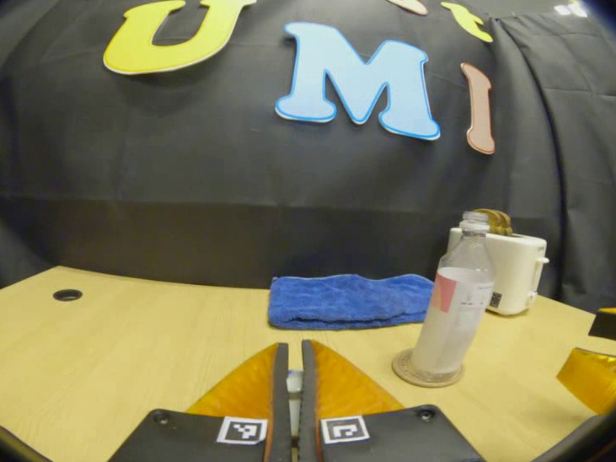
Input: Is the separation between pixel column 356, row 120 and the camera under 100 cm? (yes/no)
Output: Yes
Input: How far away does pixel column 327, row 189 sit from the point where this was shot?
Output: It's roughly 52.4 cm from the lens.
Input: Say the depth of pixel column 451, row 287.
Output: I'd estimate 23.3 cm.
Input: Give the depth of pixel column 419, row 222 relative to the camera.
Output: Approximately 58.7 cm.
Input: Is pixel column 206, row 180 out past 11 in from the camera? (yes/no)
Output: Yes
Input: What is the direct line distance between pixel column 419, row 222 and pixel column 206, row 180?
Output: My estimate is 46.8 cm.
